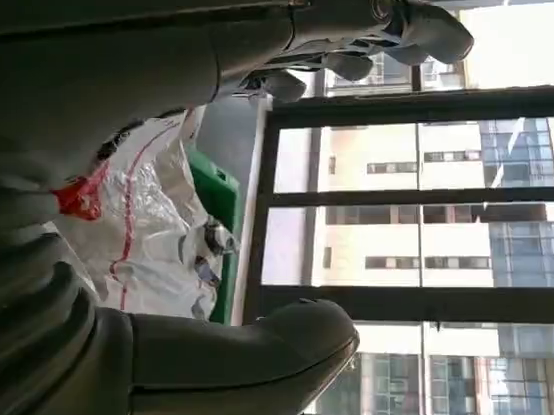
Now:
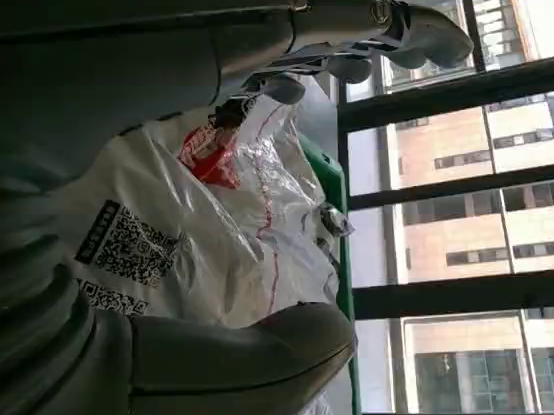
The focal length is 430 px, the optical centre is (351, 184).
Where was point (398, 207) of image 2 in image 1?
[321, 208]
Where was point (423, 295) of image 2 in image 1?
[338, 297]
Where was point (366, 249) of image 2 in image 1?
[285, 246]
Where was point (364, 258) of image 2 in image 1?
[281, 254]
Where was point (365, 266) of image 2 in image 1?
[281, 263]
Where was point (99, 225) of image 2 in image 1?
out of view
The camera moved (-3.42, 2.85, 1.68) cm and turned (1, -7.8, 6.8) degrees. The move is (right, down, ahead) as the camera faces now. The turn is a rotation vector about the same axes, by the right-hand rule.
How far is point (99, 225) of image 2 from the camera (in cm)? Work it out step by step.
In image 1: out of view, so can't triangulate
Depth ≈ 11.8 cm
